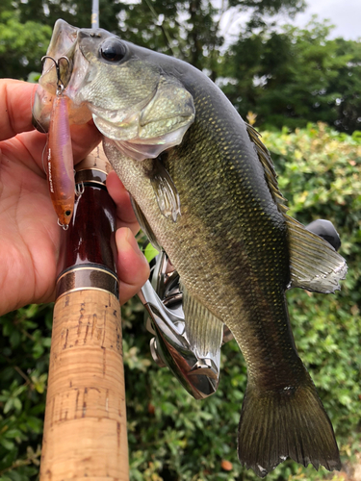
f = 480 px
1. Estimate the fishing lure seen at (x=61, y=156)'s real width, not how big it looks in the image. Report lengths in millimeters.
10 millimeters
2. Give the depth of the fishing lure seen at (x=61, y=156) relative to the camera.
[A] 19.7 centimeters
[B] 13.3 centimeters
[A] 19.7 centimeters
